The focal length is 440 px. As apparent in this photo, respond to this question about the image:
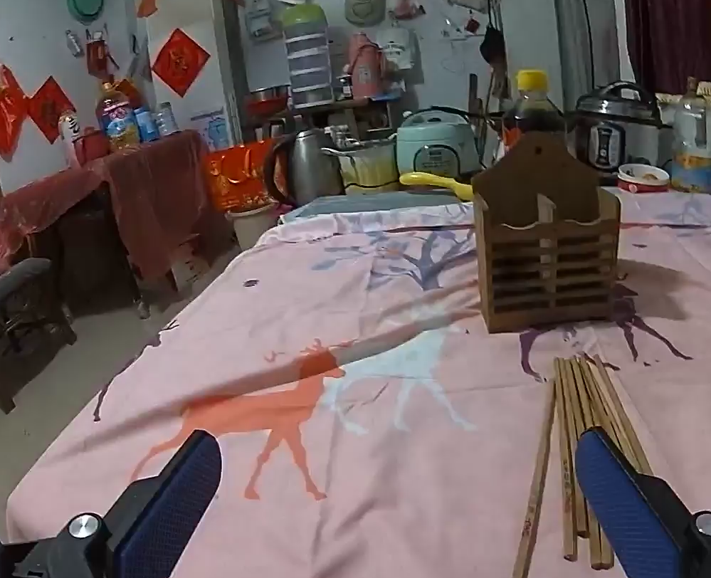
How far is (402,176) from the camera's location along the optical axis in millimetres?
1035

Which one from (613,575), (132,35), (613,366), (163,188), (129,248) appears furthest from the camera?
(132,35)

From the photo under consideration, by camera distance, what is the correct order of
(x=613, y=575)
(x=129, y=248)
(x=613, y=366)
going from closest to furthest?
(x=613, y=575)
(x=613, y=366)
(x=129, y=248)

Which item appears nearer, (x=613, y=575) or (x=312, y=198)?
(x=613, y=575)

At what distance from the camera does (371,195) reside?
1.084m

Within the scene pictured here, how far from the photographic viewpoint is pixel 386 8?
7.353 feet

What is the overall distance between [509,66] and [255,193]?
61.39 inches

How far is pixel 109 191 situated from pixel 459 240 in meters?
1.458

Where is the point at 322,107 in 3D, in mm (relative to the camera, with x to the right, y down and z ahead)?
(-196, -975, 2219)

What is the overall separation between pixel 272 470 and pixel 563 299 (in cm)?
32.8

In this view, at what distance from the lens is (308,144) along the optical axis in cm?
115.9

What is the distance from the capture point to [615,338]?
38.0cm

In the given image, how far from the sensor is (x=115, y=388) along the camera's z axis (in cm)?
44.7

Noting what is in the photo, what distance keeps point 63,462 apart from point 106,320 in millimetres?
1915

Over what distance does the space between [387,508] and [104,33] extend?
3.443 m

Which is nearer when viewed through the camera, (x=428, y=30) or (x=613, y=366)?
(x=613, y=366)

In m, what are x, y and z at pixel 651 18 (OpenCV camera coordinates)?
(0.816, -0.800, 0.862)

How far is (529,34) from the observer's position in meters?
2.000

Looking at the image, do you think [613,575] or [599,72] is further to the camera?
[599,72]

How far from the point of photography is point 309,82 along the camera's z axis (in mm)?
2202

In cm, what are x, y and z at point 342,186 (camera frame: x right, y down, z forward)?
(-3.8, -28.4, 120.0)

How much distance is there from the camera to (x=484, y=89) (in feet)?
7.713

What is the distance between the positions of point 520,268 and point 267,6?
106.21 inches
